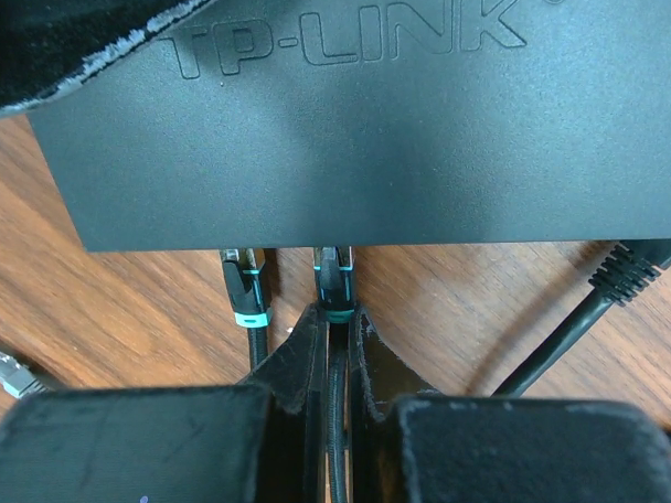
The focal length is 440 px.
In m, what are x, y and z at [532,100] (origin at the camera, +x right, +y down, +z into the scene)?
(0.040, -0.031, 0.088)

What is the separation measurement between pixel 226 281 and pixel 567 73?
107mm

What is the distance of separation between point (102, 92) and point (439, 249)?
101 mm

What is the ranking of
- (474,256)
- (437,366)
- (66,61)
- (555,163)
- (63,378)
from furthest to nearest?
(63,378), (437,366), (474,256), (555,163), (66,61)

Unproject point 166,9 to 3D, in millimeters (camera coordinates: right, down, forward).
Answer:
(-25, -35, 63)

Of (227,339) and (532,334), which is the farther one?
(227,339)

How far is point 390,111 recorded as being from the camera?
9.3cm

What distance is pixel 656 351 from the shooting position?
139 millimetres

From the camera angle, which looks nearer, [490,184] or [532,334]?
[490,184]

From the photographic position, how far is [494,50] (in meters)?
0.085

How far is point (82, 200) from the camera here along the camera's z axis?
118 mm

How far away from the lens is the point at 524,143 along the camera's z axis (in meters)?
0.092

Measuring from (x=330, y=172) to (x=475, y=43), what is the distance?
0.041m

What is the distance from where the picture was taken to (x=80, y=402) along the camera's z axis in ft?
0.110

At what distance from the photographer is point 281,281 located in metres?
0.150

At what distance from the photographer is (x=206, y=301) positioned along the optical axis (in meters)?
0.159

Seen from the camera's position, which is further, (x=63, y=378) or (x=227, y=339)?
(x=63, y=378)

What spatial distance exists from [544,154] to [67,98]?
0.112 m

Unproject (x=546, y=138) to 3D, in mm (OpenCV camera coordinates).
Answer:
(45, -24, 91)

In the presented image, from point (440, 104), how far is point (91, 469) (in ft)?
0.280

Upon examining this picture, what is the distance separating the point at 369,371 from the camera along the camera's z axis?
0.087m

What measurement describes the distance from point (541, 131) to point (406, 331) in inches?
3.26

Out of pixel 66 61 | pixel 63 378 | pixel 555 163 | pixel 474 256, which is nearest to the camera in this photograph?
pixel 66 61
